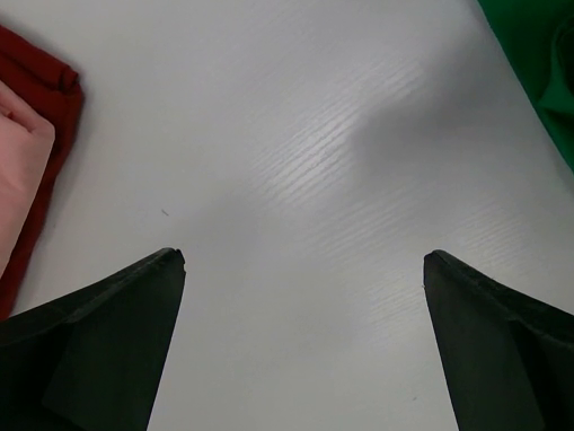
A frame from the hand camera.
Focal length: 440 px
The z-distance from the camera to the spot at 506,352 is eight centimetres.
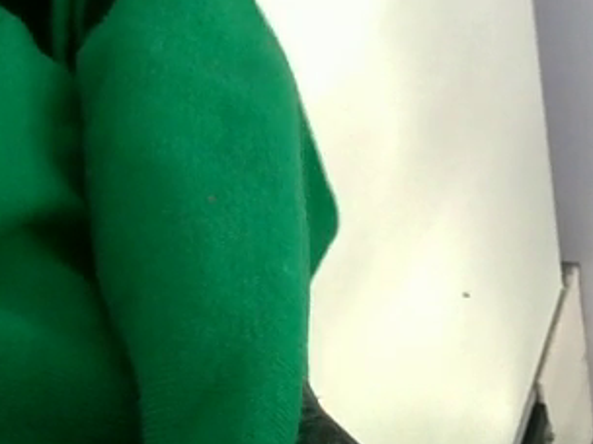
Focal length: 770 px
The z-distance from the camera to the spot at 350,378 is thirty-six centimetres.
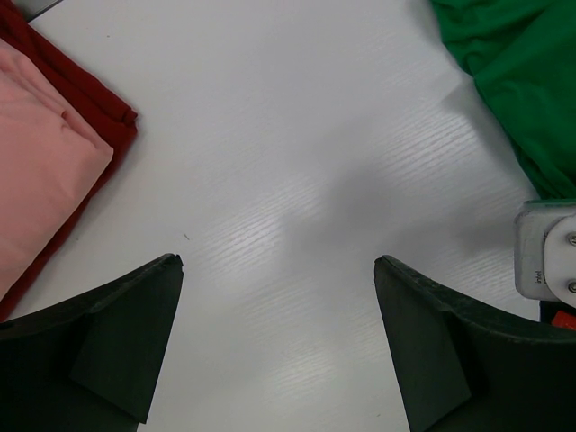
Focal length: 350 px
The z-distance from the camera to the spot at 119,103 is thirty centimetres.
